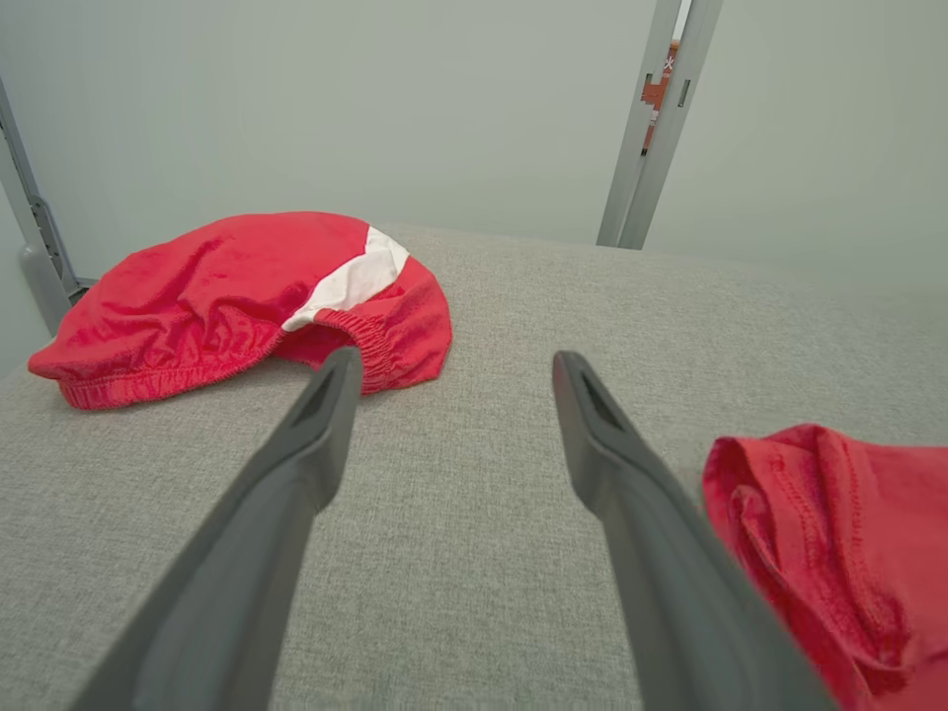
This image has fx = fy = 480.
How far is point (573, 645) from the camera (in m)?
0.175
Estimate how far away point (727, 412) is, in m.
0.269
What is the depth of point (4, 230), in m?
0.612
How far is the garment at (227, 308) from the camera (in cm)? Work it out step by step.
True size: about 21.9 cm
Edge pixels: (64, 318), (444, 296)
Apparent size = sqrt((444 - 64)^2 + (318 - 296)^2) = 381 px
Distance from the camera = focal length * true size / apparent size = 480 * 21.9 / 381 = 27.6 cm
